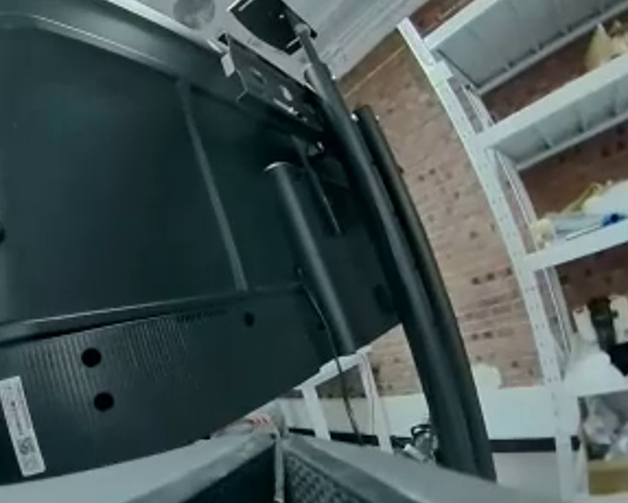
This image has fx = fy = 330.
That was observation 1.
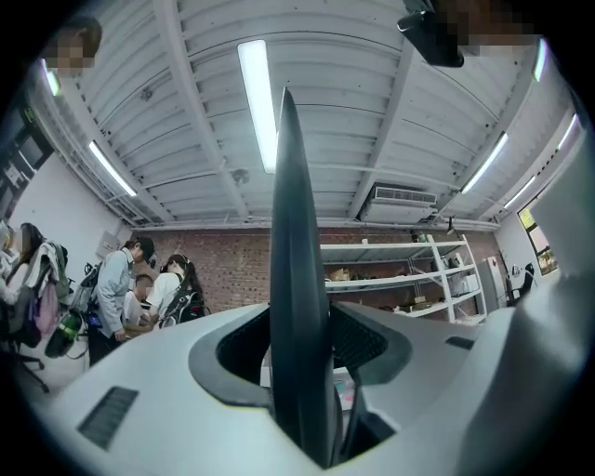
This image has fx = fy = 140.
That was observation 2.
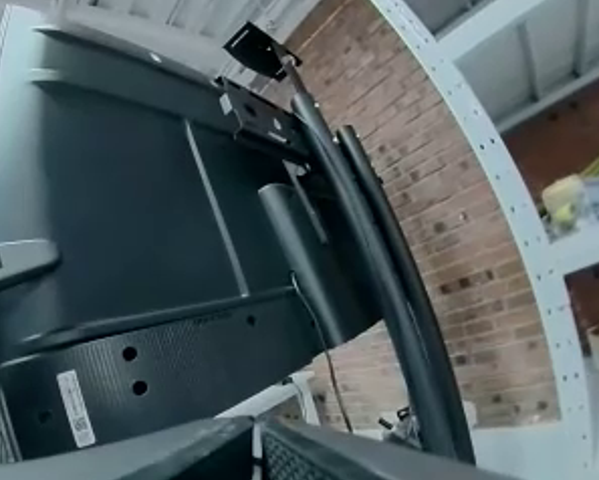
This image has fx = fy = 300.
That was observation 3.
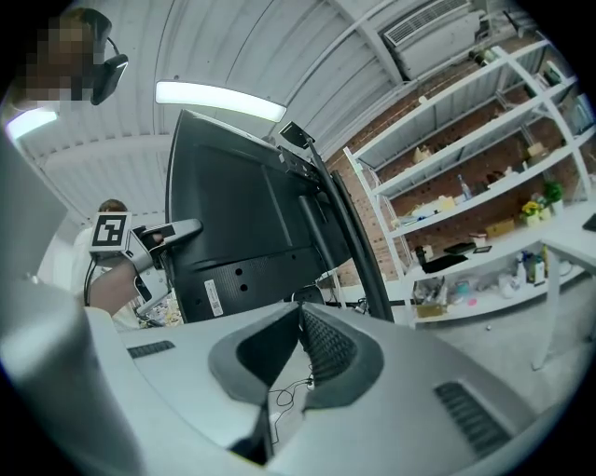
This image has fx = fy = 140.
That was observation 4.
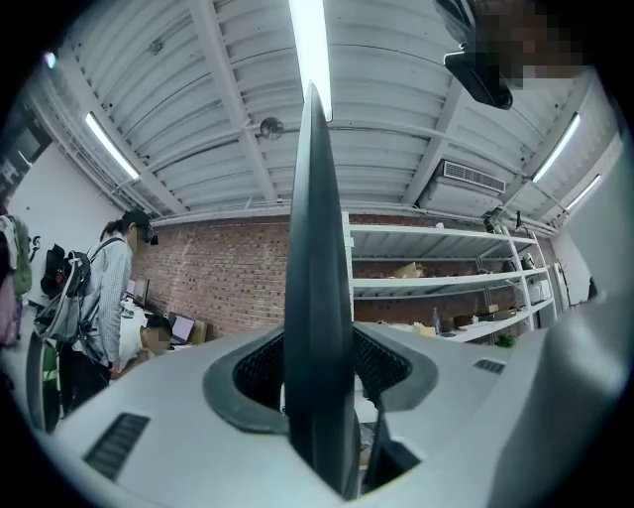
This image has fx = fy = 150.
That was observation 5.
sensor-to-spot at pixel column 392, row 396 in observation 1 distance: 2.10 meters
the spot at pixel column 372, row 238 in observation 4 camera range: 1.85 meters
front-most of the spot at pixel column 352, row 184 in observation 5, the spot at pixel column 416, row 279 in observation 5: The spot at pixel column 416, row 279 in observation 5
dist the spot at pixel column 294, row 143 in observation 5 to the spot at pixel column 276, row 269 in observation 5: 1.44 meters
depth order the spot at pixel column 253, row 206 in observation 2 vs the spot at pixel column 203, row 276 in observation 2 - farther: The spot at pixel column 253, row 206 in observation 2
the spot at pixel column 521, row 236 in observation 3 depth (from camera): 0.47 meters
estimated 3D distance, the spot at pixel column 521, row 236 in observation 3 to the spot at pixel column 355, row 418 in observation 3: 1.36 meters
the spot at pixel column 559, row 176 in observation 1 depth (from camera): 1.35 meters
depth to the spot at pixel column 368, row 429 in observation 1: 2.22 meters
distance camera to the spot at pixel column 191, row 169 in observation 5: 1.61 meters
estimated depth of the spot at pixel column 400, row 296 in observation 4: 1.59 meters
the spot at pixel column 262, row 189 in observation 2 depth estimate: 2.14 meters
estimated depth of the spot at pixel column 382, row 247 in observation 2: 1.57 meters
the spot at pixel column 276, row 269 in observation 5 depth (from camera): 1.69 meters
